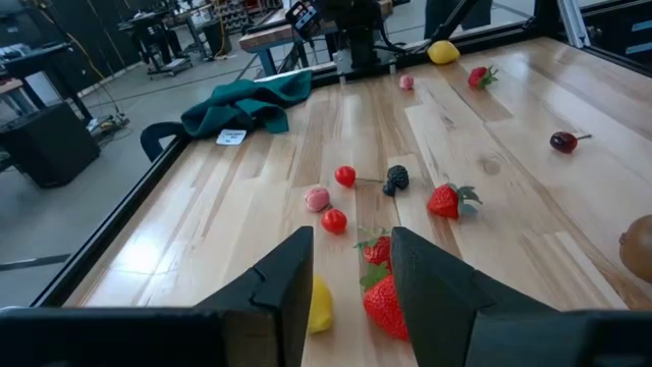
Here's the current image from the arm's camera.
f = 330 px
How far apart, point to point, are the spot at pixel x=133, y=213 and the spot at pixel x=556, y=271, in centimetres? 50.3 cm
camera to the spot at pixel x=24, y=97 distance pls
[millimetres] 3402 mm
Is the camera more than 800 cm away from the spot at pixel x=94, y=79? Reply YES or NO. NO
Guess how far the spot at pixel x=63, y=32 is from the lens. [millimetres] 3884 mm
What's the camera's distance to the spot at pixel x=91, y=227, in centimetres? 236.1 cm
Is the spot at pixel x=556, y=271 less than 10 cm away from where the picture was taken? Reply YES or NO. NO
